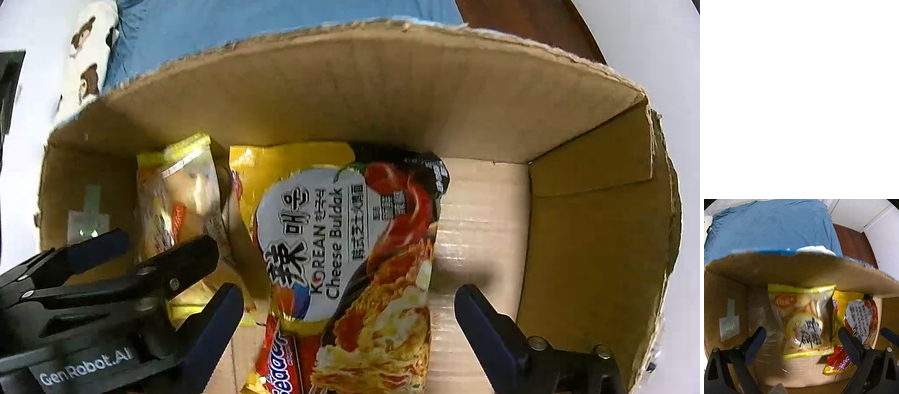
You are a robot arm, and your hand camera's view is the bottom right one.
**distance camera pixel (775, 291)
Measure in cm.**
18.3

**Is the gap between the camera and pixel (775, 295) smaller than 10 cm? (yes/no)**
No

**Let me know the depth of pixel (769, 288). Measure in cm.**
18.3

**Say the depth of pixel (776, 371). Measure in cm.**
20.3

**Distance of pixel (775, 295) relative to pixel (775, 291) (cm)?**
0.8

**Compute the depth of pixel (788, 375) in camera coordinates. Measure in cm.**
20.7

